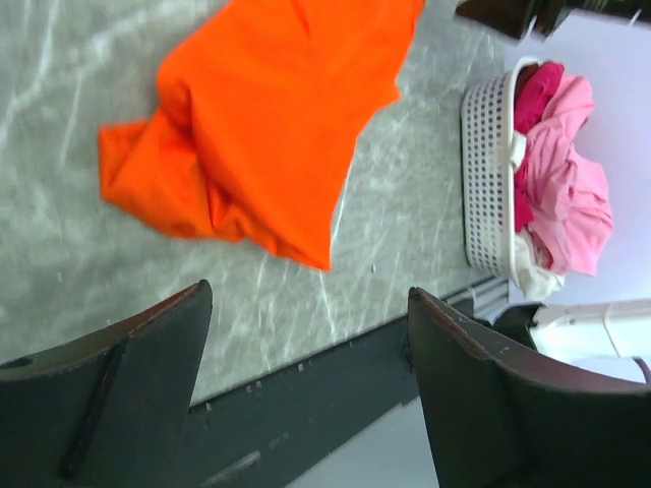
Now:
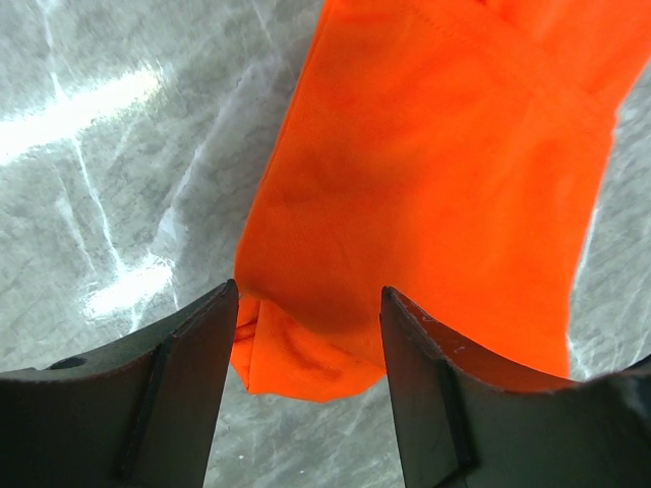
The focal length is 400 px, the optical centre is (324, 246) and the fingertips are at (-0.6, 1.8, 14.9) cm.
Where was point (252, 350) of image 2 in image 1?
[127, 158]
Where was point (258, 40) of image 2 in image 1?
out of view
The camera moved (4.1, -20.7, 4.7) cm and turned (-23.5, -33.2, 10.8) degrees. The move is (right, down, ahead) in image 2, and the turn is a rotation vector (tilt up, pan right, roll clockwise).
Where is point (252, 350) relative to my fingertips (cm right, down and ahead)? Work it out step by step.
In image 1: (127, 158)
Lens distortion: small
With the camera's turn undone = (127, 158) rotated by (23.5, 33.2, -10.8) degrees = (334, -1)
Disparity in y = -1 - 350 = -351 px
Pixels from centre = -1 - 246 = -247 px
Depth = (focal length · move down - pixels from centre · move ahead) / disparity = (400 · (-20.7) - (-247) · 4.7) / (-351) = (-8280 - (-1160.9)) / (-351) = -7119.1 / (-351) = 20.3 cm
Right of the camera = (x - centre x) · depth / focal length = (252 - 324) · 20.3 / 400 = -3.7 cm
Down from the camera = (y - centre y) · depth / focal length = (350 - 246) · 20.3 / 400 = 5.3 cm
Offset = (right, down, depth) - fingertips = (-3.7, 5.3, 20.3) - (-0.6, 1.8, 14.9) = (-3.1, 3.5, 5.4) cm
Between the fingers? no
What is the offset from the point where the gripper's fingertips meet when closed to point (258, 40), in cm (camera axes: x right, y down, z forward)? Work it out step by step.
In image 1: out of view, so can't triangulate
Depth by eye ≈ 17.0 cm
Right of the camera = (x - centre x) · depth / focal length = (258 - 324) · 17.0 / 400 = -2.8 cm
Down from the camera = (y - centre y) · depth / focal length = (40 - 246) · 17.0 / 400 = -8.8 cm
Offset = (right, down, depth) - fingertips = (-2.8, -8.8, 17.0) - (-0.6, 1.8, 14.9) = (-2.2, -10.6, 2.1) cm
Between the fingers? no
